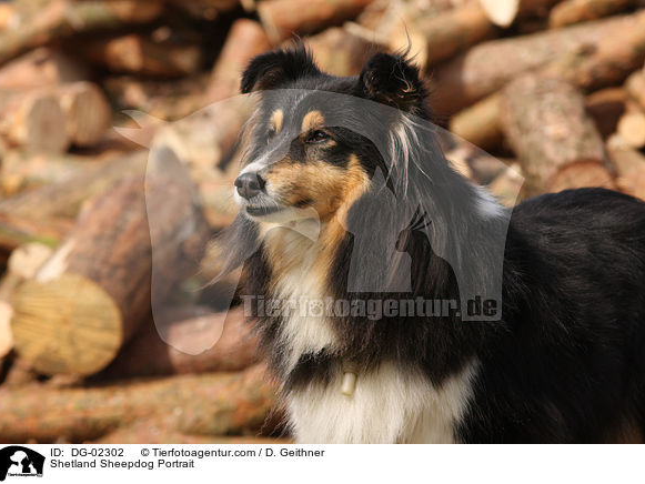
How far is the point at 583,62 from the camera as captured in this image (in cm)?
662

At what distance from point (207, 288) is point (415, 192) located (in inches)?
109

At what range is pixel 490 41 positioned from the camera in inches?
278

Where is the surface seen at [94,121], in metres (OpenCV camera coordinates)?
(-2.90, -1.53, 8.51)

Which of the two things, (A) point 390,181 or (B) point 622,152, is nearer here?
(A) point 390,181

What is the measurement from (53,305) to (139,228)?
0.90 metres

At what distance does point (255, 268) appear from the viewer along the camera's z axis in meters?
3.12

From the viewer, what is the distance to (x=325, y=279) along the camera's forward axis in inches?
115

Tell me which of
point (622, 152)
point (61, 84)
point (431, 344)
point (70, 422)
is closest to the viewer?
point (431, 344)

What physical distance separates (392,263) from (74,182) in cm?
472

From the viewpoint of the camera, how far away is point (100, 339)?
14.4ft

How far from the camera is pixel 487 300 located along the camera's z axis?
2.79 metres

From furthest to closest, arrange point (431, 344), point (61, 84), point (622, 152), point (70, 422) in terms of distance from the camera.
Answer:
point (61, 84) → point (622, 152) → point (70, 422) → point (431, 344)

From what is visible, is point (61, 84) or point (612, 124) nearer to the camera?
point (612, 124)

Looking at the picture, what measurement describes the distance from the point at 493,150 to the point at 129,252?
401 cm

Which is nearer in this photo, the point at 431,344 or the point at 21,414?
the point at 431,344

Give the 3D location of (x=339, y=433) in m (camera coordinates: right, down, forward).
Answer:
(0.07, 0.81, 2.84)

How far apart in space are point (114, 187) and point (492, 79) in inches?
153

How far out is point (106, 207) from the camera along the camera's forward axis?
5.03m

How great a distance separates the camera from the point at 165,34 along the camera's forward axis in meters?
9.33

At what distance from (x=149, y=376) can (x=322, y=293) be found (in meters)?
2.28

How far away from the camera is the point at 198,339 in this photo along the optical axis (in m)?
4.64

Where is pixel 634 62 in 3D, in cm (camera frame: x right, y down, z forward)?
(308, -177, 660)
